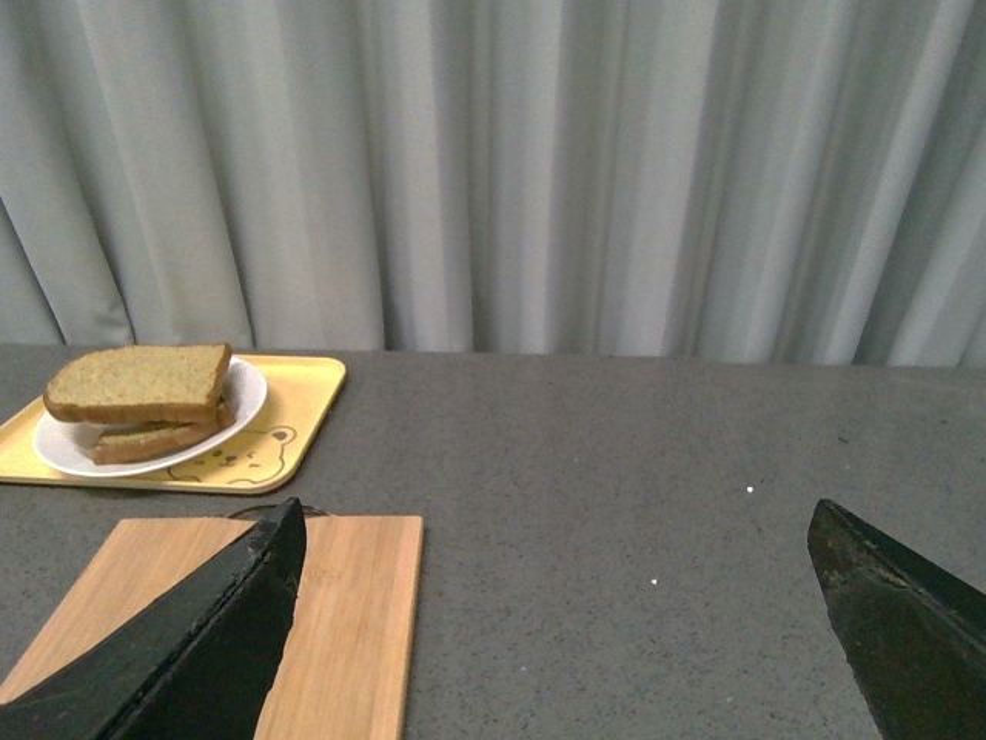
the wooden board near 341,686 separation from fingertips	311 mm.
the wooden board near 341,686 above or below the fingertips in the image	Below.
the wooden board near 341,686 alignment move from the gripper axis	Left by 96 mm / down by 261 mm.
